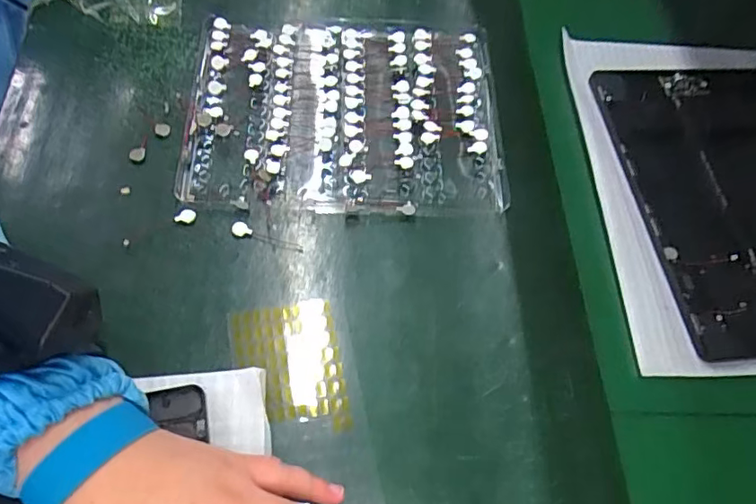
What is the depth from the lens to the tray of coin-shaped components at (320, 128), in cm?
40.4
